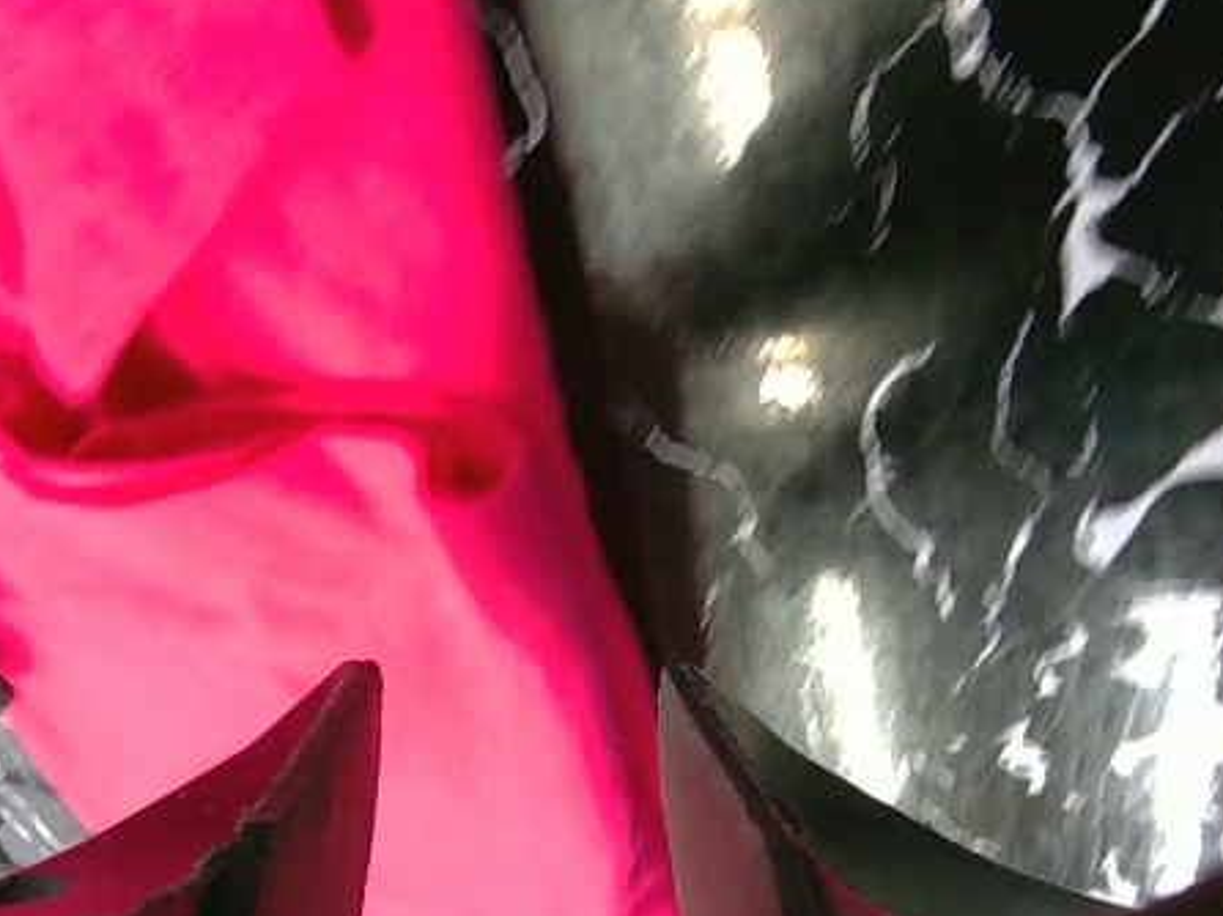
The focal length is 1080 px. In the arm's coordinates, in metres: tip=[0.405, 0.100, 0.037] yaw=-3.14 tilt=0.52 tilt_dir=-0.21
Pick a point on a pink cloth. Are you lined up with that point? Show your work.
Pink cloth: at (94, 190)
Where the gripper would land: (577, 600)
Offset right in the picture ≈ -0.072 m
Offset up in the picture ≈ 0.052 m
Picture right, in the arm's axes = (cos(yaw), sin(yaw)) = (cos(-3.14), sin(-3.14)) = (-1.000, -0.002)
Picture up, in the arm's axes = (-sin(yaw), cos(yaw)) = (0.002, -1.000)
Move = offset right · picture right + offset up · picture up = -0.072 · (-1.000, -0.002) + 0.052 · (0.002, -1.000) = (0.072, -0.052) m
Target = tip + move = (0.405, 0.100) + (0.072, -0.052) = (0.477, 0.048) m
Distance to move = √(0.072² + (-0.052)²) = 0.089 m
Lined up (within 0.02 m)? 0.089 ≥ 0.02, so no
